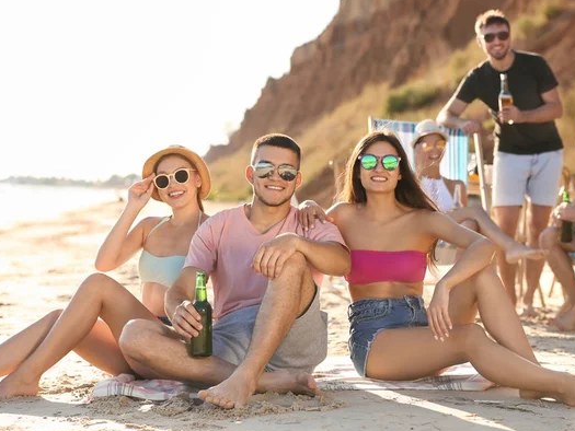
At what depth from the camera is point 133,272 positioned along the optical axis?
9600 mm

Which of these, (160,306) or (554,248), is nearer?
(160,306)

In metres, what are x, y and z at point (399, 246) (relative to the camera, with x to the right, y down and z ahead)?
(0.48, 0.13, 3.87)

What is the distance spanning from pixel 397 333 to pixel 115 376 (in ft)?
3.86

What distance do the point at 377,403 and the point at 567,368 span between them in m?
1.29

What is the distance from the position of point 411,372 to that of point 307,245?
2.38 feet

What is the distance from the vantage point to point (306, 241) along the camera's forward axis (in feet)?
11.2

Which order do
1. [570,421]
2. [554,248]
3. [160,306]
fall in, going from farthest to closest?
[554,248], [160,306], [570,421]

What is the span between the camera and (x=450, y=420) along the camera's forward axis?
3.12 meters

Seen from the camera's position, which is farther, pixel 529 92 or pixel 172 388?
pixel 529 92

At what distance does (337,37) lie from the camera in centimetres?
3891

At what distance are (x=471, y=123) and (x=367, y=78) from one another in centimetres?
2871

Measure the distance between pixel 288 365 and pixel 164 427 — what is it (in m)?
0.72

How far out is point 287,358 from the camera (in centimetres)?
363

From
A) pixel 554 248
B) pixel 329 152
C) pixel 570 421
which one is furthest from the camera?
pixel 329 152

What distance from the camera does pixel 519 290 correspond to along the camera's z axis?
7.39 meters

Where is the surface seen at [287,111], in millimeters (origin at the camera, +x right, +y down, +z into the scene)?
(1, -4618, 40256)

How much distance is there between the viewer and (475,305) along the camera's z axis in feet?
12.2

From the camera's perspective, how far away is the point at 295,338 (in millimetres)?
3586

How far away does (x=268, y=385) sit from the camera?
3.51 m

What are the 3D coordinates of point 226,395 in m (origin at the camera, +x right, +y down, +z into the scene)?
(-0.22, 0.63, 3.21)

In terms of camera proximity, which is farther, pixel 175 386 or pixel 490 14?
pixel 490 14

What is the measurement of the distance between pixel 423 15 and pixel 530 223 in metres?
26.3
